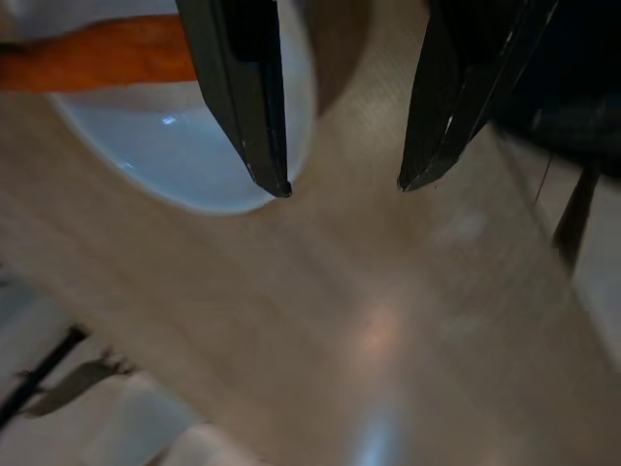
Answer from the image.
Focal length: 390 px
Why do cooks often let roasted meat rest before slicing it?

Resting helps the meat keep more of its juices when it is cut.

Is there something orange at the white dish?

Yes, there is a long orange item at the white dish.

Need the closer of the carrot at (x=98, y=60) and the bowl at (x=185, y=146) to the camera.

The nearer to the camera, of the carrot at (x=98, y=60) and the bowl at (x=185, y=146), is the carrot.

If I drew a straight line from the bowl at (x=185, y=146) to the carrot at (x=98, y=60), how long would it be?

The vector from the bowl at (x=185, y=146) to the carrot at (x=98, y=60) has a length of 6.8cm.

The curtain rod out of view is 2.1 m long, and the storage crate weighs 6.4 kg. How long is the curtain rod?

The curtain rod is 2.1 m long.

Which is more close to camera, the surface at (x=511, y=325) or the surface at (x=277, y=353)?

Comparing the surface at (x=511, y=325) and the surface at (x=277, y=353), the smaller distance from the camera belongs to the surface at (x=511, y=325).

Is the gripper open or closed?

It is open.

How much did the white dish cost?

Can't tell from the photo.

